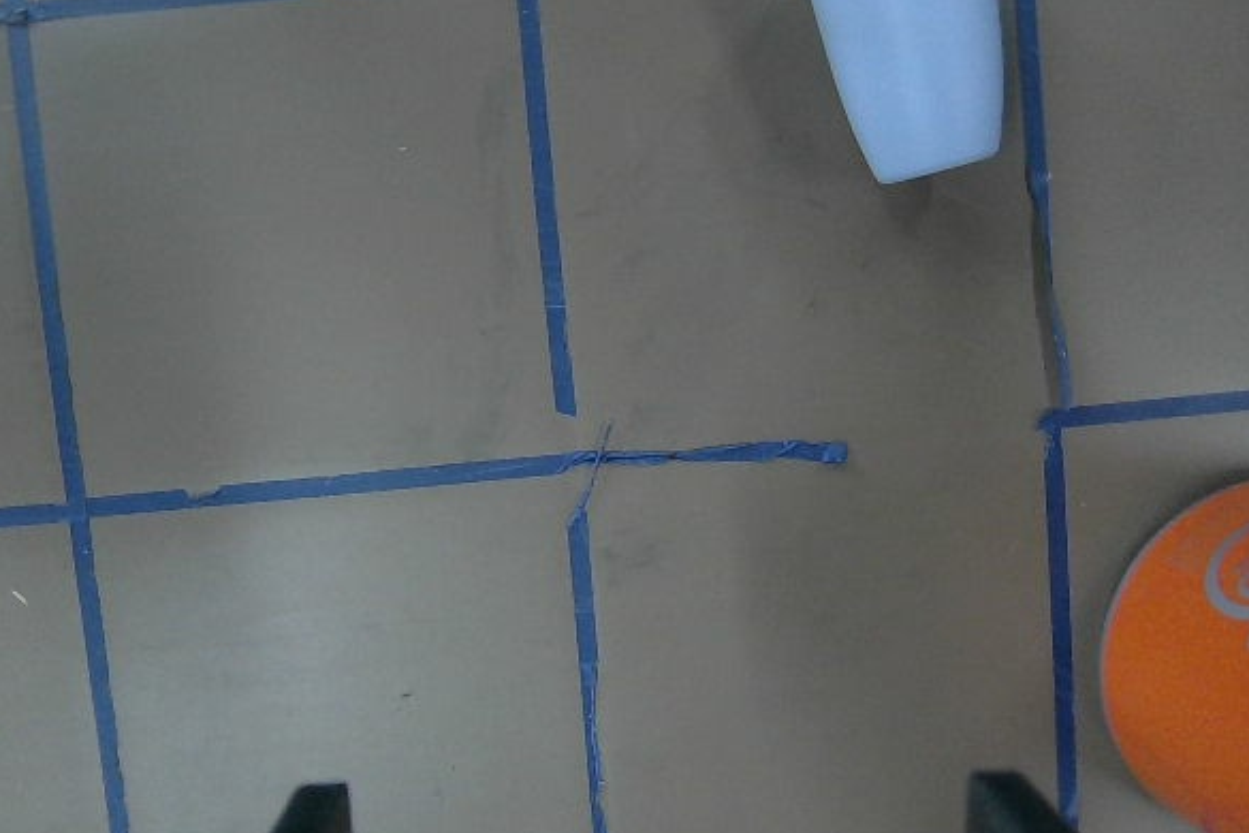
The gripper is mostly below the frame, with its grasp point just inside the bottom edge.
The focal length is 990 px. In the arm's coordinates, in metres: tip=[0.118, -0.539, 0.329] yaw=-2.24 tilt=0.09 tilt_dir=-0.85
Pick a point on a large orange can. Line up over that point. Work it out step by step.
Large orange can: pixel (1194, 654)
Spot straight below the gripper: (599, 545)
Error right in the picture ≈ 0.250 m
Error up in the picture ≈ -0.043 m
Picture right, in the arm's axes = (cos(yaw), sin(yaw)) = (cos(-2.24), sin(-2.24)) = (-0.620, -0.784)
Picture up, in the arm's axes = (-sin(yaw), cos(yaw)) = (0.784, -0.620)
Move = error right × picture right + error up × picture up = 0.250 × (-0.620, -0.784) + (-0.043) × (0.784, -0.620) = (-0.189, -0.169) m
Target = tip + move = (0.118, -0.539) + (-0.189, -0.169) = (-0.071, -0.708) m
Distance to move = √((-0.189)² + (-0.169)²) = 0.254 m
Lined up to begin with (within 0.02 m)? 0.254 ≥ 0.02, so no
